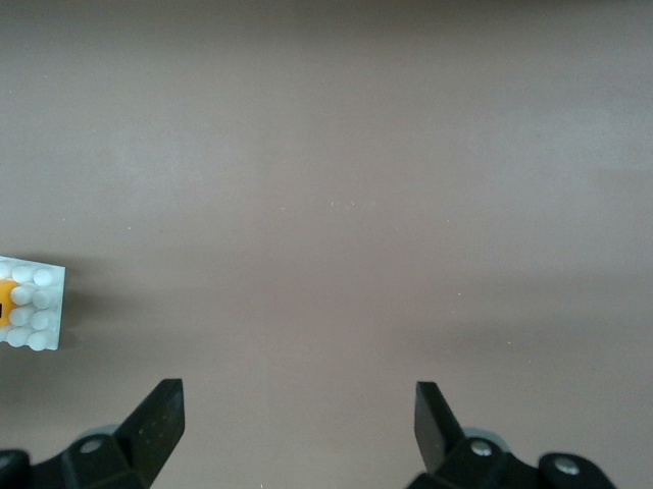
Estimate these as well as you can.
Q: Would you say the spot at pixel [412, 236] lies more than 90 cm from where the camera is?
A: No
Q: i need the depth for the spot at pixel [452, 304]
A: 55.6 cm or so.
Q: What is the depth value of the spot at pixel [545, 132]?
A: Close to 52.7 cm.
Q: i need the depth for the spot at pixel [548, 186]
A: 53.4 cm or so.
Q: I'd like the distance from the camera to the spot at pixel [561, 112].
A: 52.3 cm from the camera.
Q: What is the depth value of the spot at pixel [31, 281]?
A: Looks like 57.1 cm.
